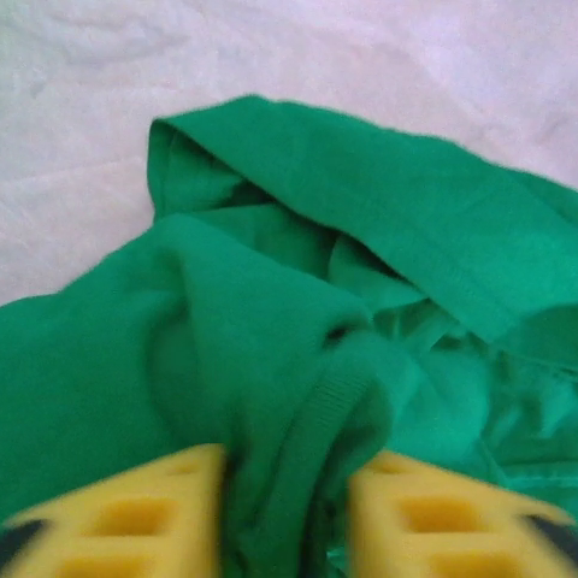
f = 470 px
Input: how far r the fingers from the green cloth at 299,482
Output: Distance is 1.9 centimeters.
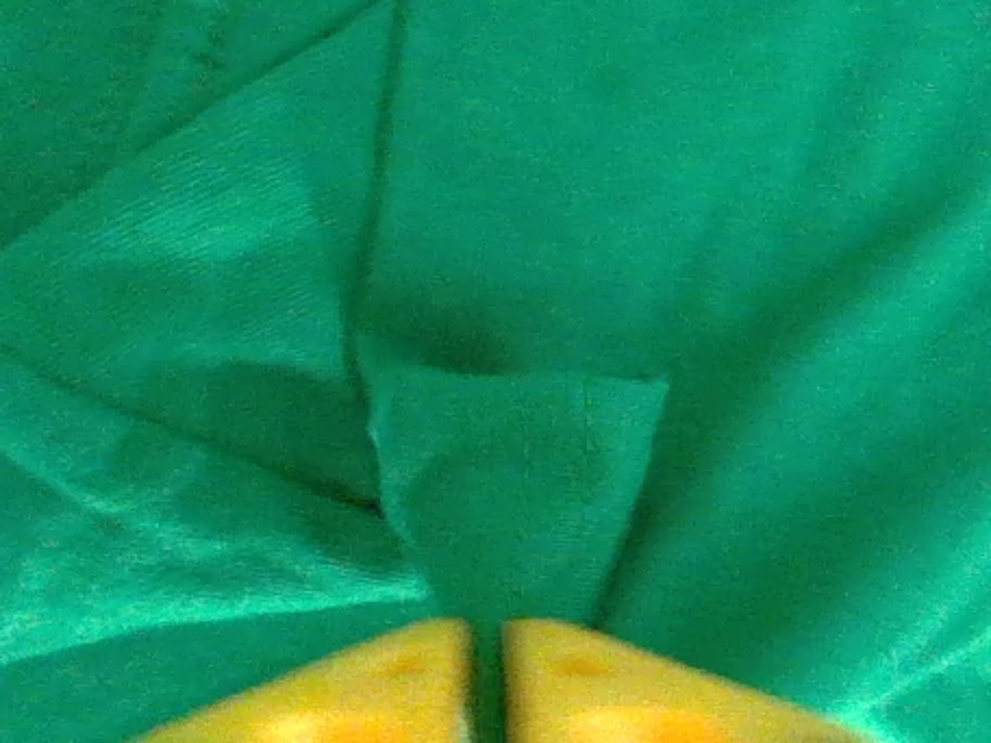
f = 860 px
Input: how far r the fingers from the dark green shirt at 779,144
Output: Distance is 8.1 centimeters.
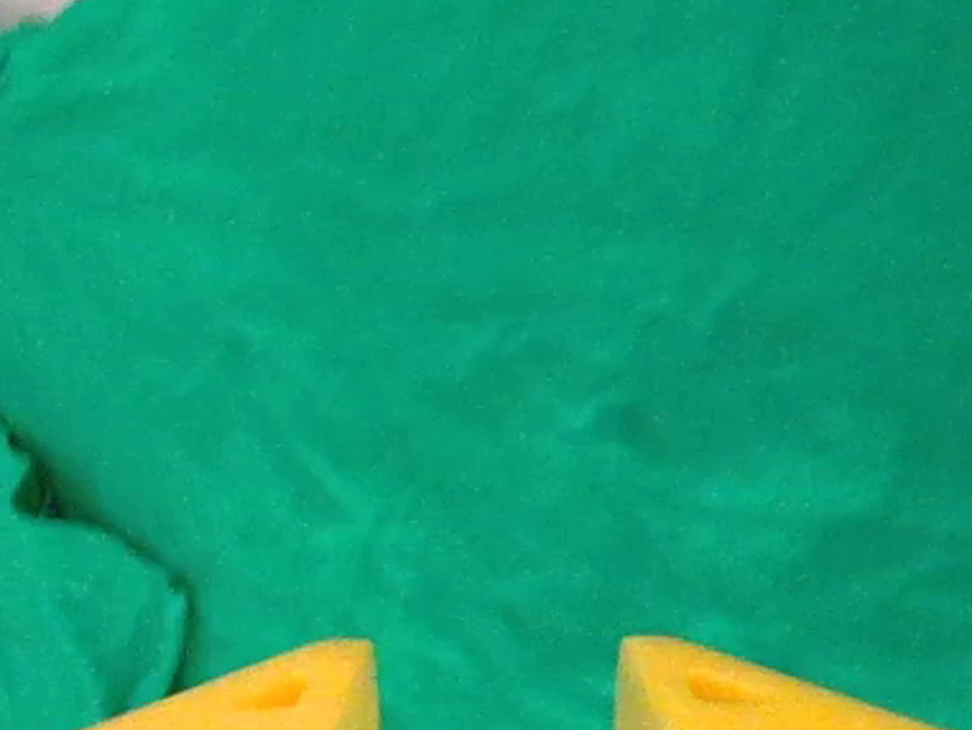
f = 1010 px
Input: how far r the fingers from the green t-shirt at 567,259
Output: Distance is 12.6 centimeters.
